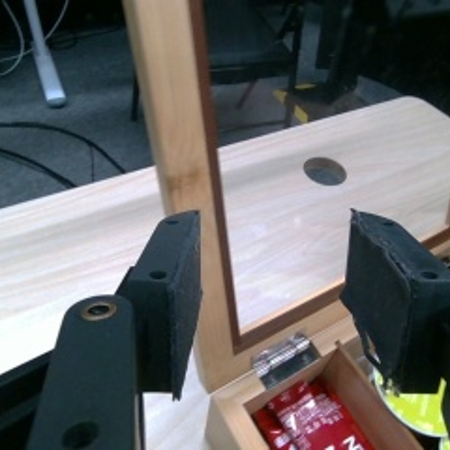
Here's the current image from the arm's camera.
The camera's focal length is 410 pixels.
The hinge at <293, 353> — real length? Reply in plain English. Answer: The longest visible dimension of the hinge at <293, 353> is 3.6 centimetres.
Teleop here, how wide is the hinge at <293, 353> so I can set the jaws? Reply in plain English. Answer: The real-world width of the hinge at <293, 353> is close to 2.0 centimetres.
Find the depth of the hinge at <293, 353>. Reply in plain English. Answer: The depth of the hinge at <293, 353> is 23.3 centimetres.
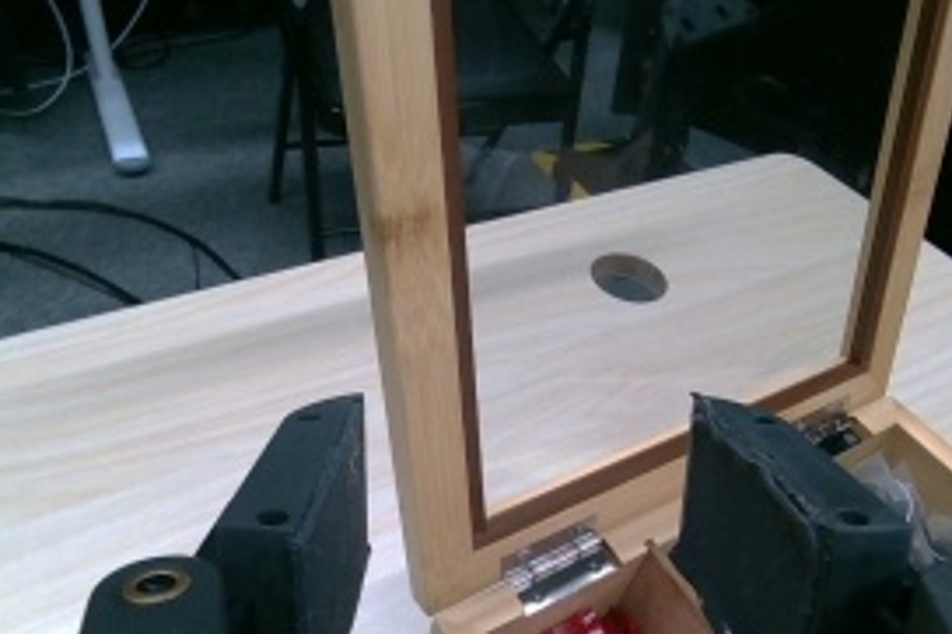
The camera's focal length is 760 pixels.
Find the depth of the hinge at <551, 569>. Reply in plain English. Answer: The depth of the hinge at <551, 569> is 24.9 centimetres.
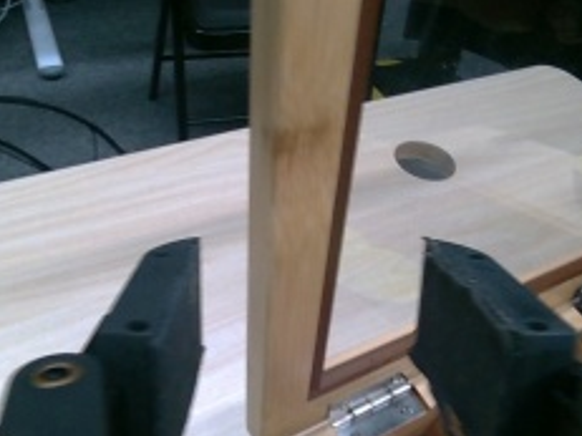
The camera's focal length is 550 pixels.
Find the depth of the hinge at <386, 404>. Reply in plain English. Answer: The depth of the hinge at <386, 404> is 20.8 centimetres.
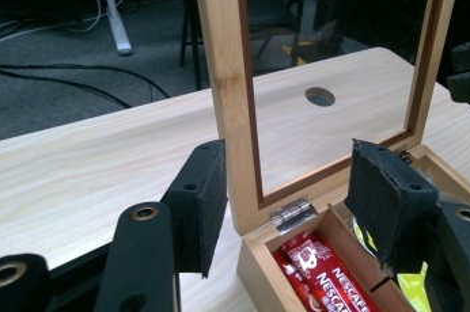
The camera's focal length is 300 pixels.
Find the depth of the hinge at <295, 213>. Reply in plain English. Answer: The depth of the hinge at <295, 213> is 24.3 centimetres.
